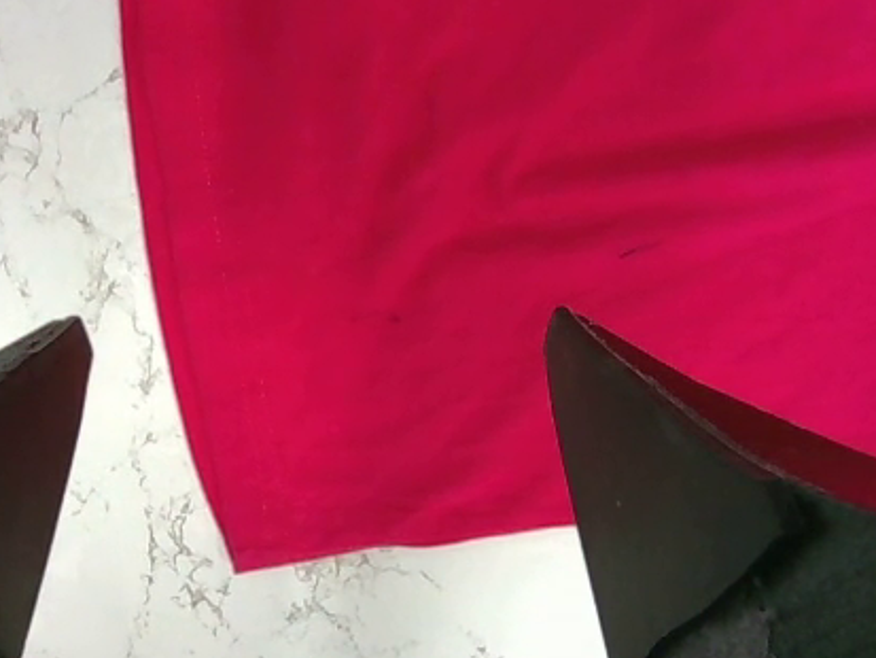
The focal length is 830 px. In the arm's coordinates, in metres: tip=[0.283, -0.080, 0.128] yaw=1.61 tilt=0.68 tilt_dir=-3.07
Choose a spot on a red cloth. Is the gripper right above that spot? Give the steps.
Red cloth: at (518, 18)
Going straight down, the gripper lands at: (326, 222)
Gap right in the image ≈ 0.056 m
Gap up in the image ≈ 0.062 m
Image right, in the arm's axes = (cos(yaw), sin(yaw)) = (cos(1.61), sin(1.61)) = (-0.039, 0.999)
Image up, in the arm's axes = (-sin(yaw), cos(yaw)) = (-0.999, -0.039)
Move = gap right × image right + gap up × image up = 0.056 × (-0.039, 0.999) + 0.062 × (-0.999, -0.039) = (-0.064, 0.054) m
Target = tip + move = (0.283, -0.080) + (-0.064, 0.054) = (0.219, -0.026) m
Length of the move = √((-0.064)² + 0.054²) = 0.084 m
Lined up (within 0.02 m)? 0.084 ≥ 0.02, so no
